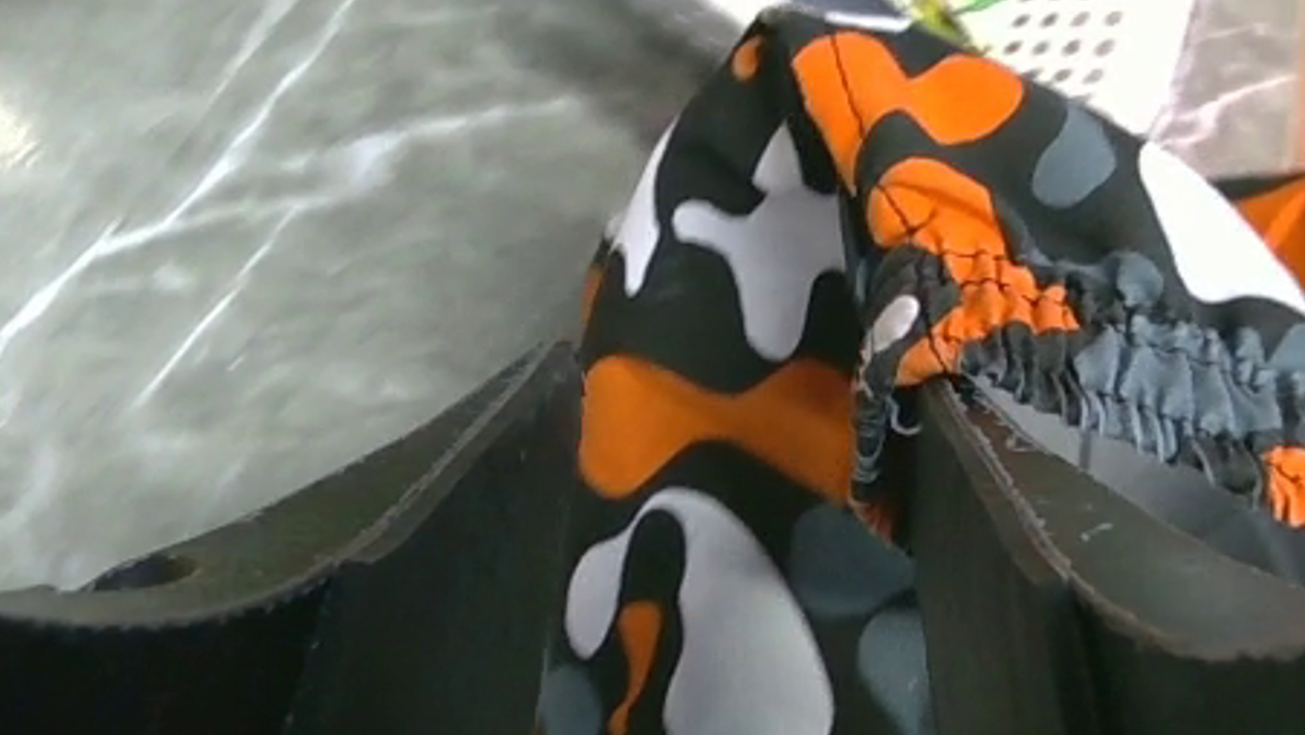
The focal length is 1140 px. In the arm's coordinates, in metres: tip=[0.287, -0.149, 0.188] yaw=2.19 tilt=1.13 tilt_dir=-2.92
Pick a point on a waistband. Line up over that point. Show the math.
Waistband: pixel (1138, 363)
Going straight down, the gripper lands at: (613, 369)
Gap right in the picture ≈ 0.033 m
Gap up in the picture ≈ 0.002 m
Picture right, in the arm's axes = (cos(yaw), sin(yaw)) = (cos(2.19), sin(2.19)) = (-0.580, 0.814)
Picture up, in the arm's axes = (-sin(yaw), cos(yaw)) = (-0.814, -0.580)
Move = gap right × picture right + gap up × picture up = 0.033 × (-0.580, 0.814) + 0.002 × (-0.814, -0.580) = (-0.021, 0.026) m
New position = tip + move = (0.287, -0.149) + (-0.021, 0.026) = (0.266, -0.123) m
Length of the move = √((-0.021)² + 0.026²) = 0.033 m
Lined up before the move (within 0.02 m)? 0.033 ≥ 0.02, so no
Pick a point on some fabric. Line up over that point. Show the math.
Fabric: pixel (733, 493)
Going straight down, the gripper lands at: (613, 369)
Gap right in the picture ≈ 0.012 m
Gap up in the picture ≈ -0.019 m
Picture right, in the arm's axes = (cos(yaw), sin(yaw)) = (cos(2.19), sin(2.19)) = (-0.580, 0.814)
Picture up, in the arm's axes = (-sin(yaw), cos(yaw)) = (-0.814, -0.580)
Move = gap right × picture right + gap up × picture up = 0.012 × (-0.580, 0.814) + (-0.019) × (-0.814, -0.580) = (0.009, 0.021) m
New position = tip + move = (0.287, -0.149) + (0.009, 0.021) = (0.296, -0.128) m
Length of the move = √(0.009² + 0.021²) = 0.023 m
Lined up before the move (within 0.02 m)? 0.023 ≥ 0.02, so no
